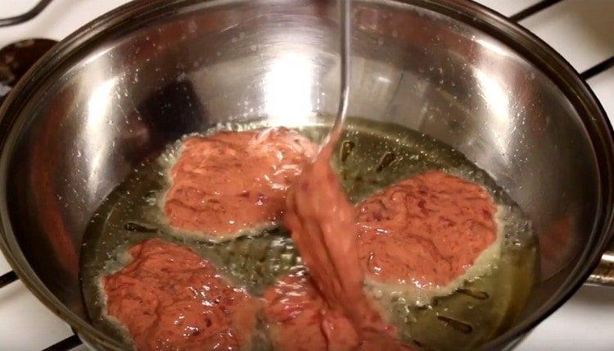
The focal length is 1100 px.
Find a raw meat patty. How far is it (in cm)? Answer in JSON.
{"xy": [234, 180], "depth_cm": 50.5}
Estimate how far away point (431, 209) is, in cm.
49.1
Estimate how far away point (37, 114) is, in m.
0.469
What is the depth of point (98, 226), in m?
0.493
